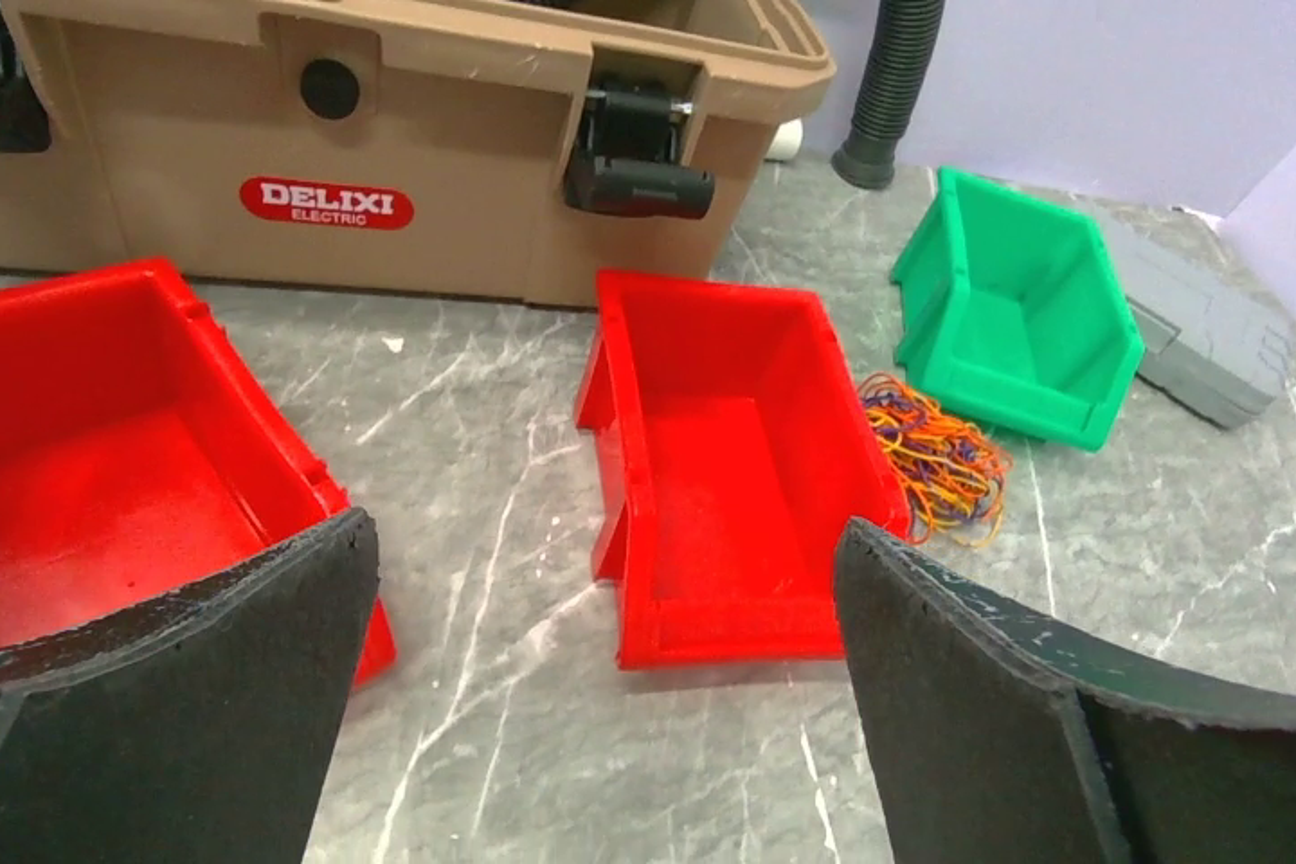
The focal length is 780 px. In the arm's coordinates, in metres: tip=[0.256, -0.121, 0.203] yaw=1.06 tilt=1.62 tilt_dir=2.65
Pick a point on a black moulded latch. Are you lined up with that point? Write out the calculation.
Black moulded latch: pixel (630, 179)
Spot straight below the gripper: (482, 816)
Gap right in the picture: about 0.010 m
Gap up in the picture: about 0.190 m
Picture right, in the arm's axes = (cos(yaw), sin(yaw)) = (cos(1.06), sin(1.06)) = (0.489, 0.872)
Picture up, in the arm's axes = (-sin(yaw), cos(yaw)) = (-0.872, 0.489)
Move = gap right * picture right + gap up * picture up = 0.010 * (0.489, 0.872) + 0.190 * (-0.872, 0.489) = (-0.161, 0.102) m
Goal = tip + move = (0.256, -0.121) + (-0.161, 0.102) = (0.095, -0.019) m
Distance to move = sqrt((-0.161)^2 + 0.102^2) = 0.191 m
Lined up (within 0.02 m)? 0.191 >= 0.02, so no
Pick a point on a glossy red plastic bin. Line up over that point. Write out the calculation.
Glossy red plastic bin: pixel (742, 463)
Spot straight below the gripper: (482, 816)
Gap right in the picture: about 0.113 m
Gap up in the picture: about 0.187 m
Picture right, in the arm's axes = (cos(yaw), sin(yaw)) = (cos(1.06), sin(1.06)) = (0.489, 0.872)
Picture up, in the arm's axes = (-sin(yaw), cos(yaw)) = (-0.872, 0.489)
Move = gap right * picture right + gap up * picture up = 0.113 * (0.489, 0.872) + 0.187 * (-0.872, 0.489) = (-0.108, 0.190) m
Goal = tip + move = (0.256, -0.121) + (-0.108, 0.190) = (0.148, 0.069) m
Distance to move = sqrt((-0.108)^2 + 0.190^2) = 0.219 m
Lined up before the move (within 0.02 m)? 0.219 >= 0.02, so no
